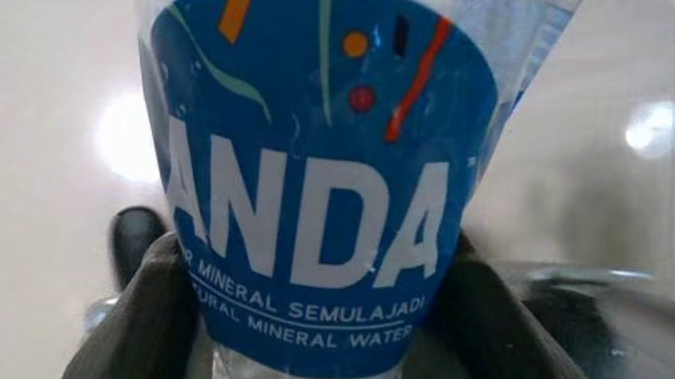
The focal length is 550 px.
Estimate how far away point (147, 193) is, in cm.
62.4
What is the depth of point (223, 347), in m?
0.07
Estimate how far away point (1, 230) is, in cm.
60.4
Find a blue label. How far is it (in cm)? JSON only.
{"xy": [297, 188], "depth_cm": 5.7}
